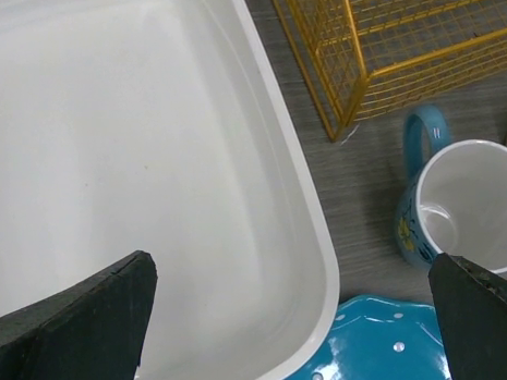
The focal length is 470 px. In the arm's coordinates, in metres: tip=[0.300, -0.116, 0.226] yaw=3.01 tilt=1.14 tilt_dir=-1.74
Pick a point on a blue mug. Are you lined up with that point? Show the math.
Blue mug: pixel (471, 211)
Where the gripper would land, going straight down: (277, 305)
Error right in the picture ≈ 0.141 m
Error up in the picture ≈ 0.067 m
Picture right, in the arm's axes = (cos(yaw), sin(yaw)) = (cos(3.01), sin(3.01)) = (-0.991, 0.131)
Picture up, in the arm's axes = (-sin(yaw), cos(yaw)) = (-0.131, -0.991)
Move = error right · picture right + error up · picture up = 0.141 · (-0.991, 0.131) + 0.067 · (-0.131, -0.991) = (-0.149, -0.048) m
New position = tip + move = (0.300, -0.116) + (-0.149, -0.048) = (0.151, -0.164) m
Length of the move = √((-0.149)² + (-0.048)²) = 0.157 m
Lined up (within 0.02 m)? 0.157 ≥ 0.02, so no
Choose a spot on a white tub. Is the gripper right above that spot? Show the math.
White tub: pixel (70, 130)
Where the gripper would land, going straight down: (277, 305)
Error right in the picture ≈ -0.164 m
Error up in the picture ≈ 0.134 m
Picture right, in the arm's axes = (cos(yaw), sin(yaw)) = (cos(3.01), sin(3.01)) = (-0.991, 0.131)
Picture up, in the arm's axes = (-sin(yaw), cos(yaw)) = (-0.131, -0.991)
Move = error right · picture right + error up · picture up = -0.164 · (-0.991, 0.131) + 0.134 · (-0.131, -0.991) = (0.145, -0.154) m
New position = tip + move = (0.300, -0.116) + (0.145, -0.154) = (0.445, -0.270) m
Length of the move = √(0.145² + (-0.154)²) = 0.212 m
Lined up (within 0.02 m)? 0.212 ≥ 0.02, so no
